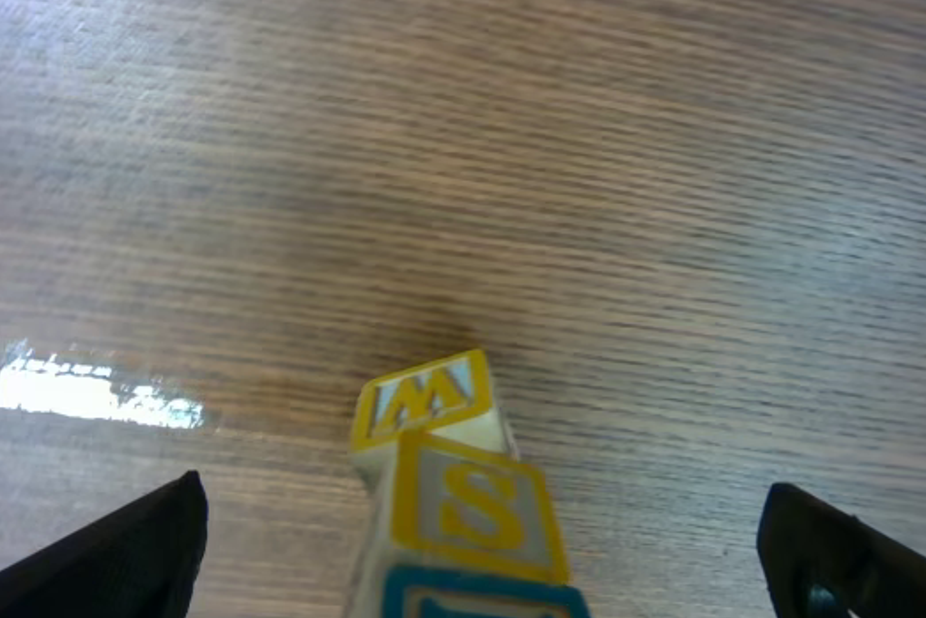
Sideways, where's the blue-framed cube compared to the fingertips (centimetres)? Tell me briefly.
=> 0.7 centimetres left, roughly.
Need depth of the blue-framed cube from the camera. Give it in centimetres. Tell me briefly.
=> 7.5 centimetres.
